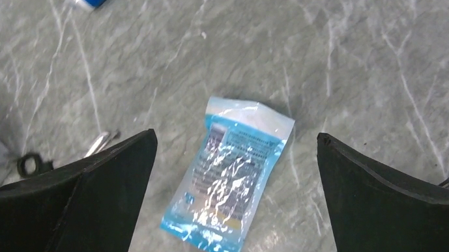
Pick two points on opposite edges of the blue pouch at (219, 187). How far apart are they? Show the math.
True size ~ 17.4 cm
Edges: (195, 245), (255, 102)
Apparent size = sqrt((255 - 195)**2 + (245 - 102)**2) = 155 px
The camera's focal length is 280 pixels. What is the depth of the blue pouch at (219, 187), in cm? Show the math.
Depth = focal length * true size / apparent size = 280 * 17.4 / 155 = 31.4 cm
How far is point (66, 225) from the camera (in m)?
0.077
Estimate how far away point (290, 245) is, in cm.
30.6
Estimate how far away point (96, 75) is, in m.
0.347
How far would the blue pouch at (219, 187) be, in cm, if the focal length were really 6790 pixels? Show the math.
Depth = focal length * true size / apparent size = 6790 * 17.4 / 155 = 762.2 cm
